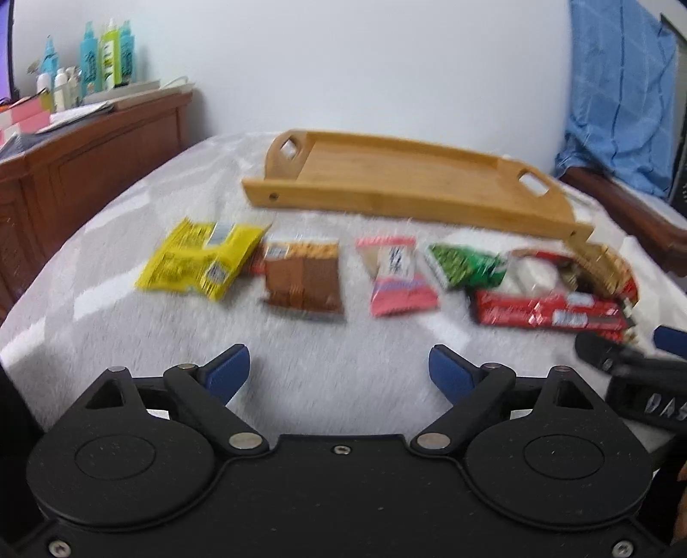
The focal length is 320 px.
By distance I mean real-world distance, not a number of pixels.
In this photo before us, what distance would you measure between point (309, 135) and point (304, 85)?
0.28m

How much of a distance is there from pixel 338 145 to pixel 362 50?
336 millimetres

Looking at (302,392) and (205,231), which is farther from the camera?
(205,231)

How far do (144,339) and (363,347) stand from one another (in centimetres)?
13.8

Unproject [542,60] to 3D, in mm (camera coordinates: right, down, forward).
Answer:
(509, -535, 558)

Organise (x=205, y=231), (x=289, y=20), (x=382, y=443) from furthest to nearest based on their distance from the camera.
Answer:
(x=289, y=20)
(x=205, y=231)
(x=382, y=443)

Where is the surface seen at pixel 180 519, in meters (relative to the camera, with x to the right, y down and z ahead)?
(-0.027, 0.041, 0.036)

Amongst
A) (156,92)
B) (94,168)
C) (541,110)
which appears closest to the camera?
(94,168)

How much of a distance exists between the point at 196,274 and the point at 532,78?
2.809 feet

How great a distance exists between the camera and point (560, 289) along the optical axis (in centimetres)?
21.5

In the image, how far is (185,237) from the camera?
226 millimetres

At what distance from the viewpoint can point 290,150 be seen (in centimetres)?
41.5

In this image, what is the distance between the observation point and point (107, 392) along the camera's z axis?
7.2cm

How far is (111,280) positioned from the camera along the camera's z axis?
211mm

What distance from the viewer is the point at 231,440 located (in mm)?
59

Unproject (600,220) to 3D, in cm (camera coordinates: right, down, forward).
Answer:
(42.7, -8.4, 39.7)

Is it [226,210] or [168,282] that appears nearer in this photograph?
[168,282]

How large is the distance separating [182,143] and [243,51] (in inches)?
10.24

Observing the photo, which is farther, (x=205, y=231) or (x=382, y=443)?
(x=205, y=231)

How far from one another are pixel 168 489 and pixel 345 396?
0.414 ft

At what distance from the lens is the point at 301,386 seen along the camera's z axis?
16.2cm

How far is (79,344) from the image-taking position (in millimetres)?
160

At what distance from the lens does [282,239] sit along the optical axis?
238mm
